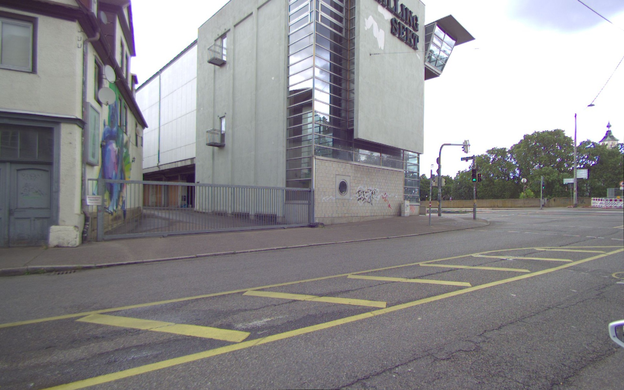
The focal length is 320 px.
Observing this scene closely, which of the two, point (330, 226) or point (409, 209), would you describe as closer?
point (330, 226)

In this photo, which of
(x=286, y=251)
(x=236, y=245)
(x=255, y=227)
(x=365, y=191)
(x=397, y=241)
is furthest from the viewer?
(x=365, y=191)

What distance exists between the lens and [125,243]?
985 centimetres

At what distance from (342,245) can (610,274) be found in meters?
6.30

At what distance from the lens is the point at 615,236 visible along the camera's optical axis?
10.8m

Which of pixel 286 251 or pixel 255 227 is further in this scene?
pixel 255 227

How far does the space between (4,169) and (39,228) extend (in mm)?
1792

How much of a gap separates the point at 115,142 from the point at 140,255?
9.24 m

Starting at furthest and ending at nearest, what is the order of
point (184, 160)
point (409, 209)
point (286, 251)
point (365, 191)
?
1. point (184, 160)
2. point (409, 209)
3. point (365, 191)
4. point (286, 251)

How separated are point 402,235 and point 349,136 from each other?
29.0ft

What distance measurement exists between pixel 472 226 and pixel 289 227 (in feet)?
29.9

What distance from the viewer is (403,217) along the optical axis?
20176 millimetres

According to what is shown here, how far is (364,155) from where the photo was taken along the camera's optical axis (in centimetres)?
2100

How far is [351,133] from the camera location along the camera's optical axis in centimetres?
1861

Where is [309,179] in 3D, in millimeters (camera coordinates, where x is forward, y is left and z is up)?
(17551, 239, 940)

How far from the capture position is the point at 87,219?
10.6m

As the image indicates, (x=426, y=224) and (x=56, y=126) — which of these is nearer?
(x=56, y=126)

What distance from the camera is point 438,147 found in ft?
86.6

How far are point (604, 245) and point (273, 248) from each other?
9.62 m

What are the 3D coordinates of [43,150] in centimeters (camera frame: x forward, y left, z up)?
(1466, 1240, 207)

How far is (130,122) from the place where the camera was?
64.5ft

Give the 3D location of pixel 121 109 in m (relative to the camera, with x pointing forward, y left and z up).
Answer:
(16.83, 10.17, 4.45)

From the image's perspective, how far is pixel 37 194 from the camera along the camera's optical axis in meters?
9.34
